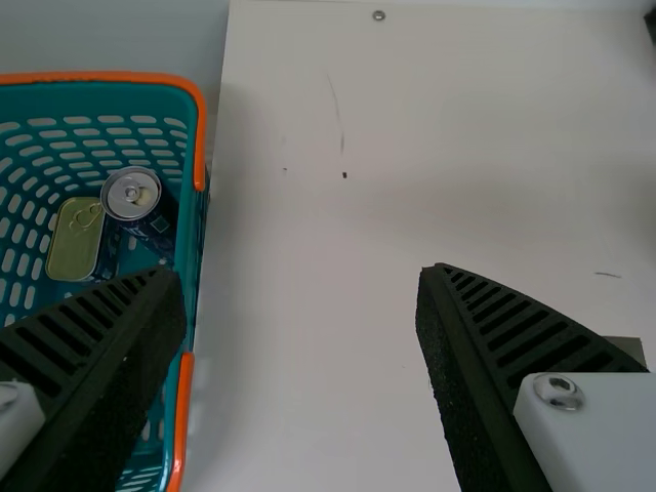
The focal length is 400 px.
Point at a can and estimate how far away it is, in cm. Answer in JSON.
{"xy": [135, 199], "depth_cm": 35.5}
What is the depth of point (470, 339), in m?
0.087
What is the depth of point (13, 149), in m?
0.414
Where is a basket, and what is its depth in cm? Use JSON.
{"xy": [74, 128], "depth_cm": 41.3}
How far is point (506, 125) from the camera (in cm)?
41.1
